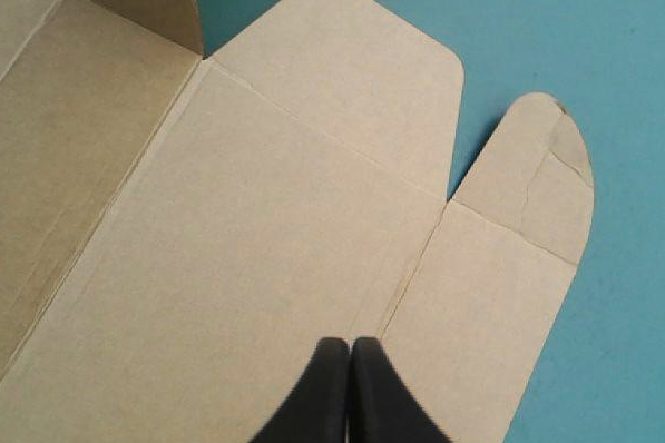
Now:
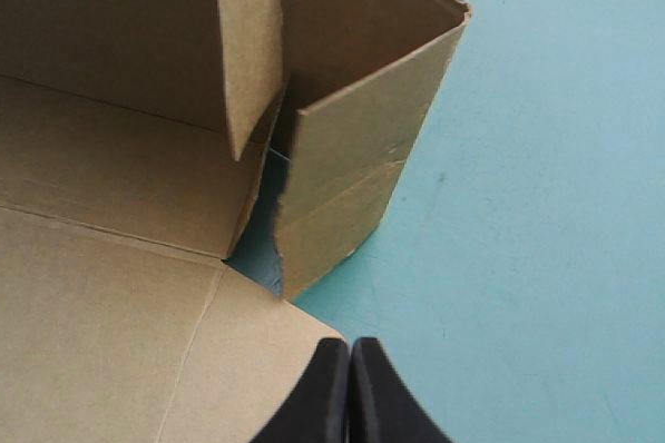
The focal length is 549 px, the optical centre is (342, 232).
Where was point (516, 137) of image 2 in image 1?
[585, 233]
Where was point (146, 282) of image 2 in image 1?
[132, 365]
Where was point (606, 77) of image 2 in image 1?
out of view
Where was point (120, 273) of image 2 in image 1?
[106, 351]
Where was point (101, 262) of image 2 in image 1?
[87, 335]
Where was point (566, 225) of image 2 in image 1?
[607, 355]
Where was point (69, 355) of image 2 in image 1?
[43, 440]
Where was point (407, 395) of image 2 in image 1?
on the gripper
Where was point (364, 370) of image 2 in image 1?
on the gripper
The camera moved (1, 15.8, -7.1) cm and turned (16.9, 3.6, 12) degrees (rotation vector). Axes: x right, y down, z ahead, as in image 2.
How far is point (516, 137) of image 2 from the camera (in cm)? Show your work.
In image 1: (585, 233)
Lens distortion: small
With the camera's turn undone = (585, 233) rotated by (-16.9, -3.6, -12) degrees = (564, 348)
Shift in y = 348 - 137 = 211 px
Pixels from centre = 348 - 232 = 116 px
Depth = (focal length * move down - pixels from centre * move ahead) / shift = (549 * 15.8 - 116 * (-7.1)) / 211 = (8674.2 - (-823.6)) / 211 = 9497.8 / 211 = 45.0 cm
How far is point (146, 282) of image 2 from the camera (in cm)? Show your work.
In image 1: (132, 365)
Lens distortion: small
With the camera's turn undone = (132, 365) rotated by (-16.9, -3.6, -12) degrees = (115, 616)
Shift in y = 616 - 282 = 334 px
Pixels from centre = 616 - 232 = 384 px
Depth = (focal length * move down - pixels from centre * move ahead) / shift = (549 * 15.8 - 384 * (-7.1)) / 334 = (8674.2 - (-2726.4)) / 334 = 11400.6 / 334 = 34.1 cm
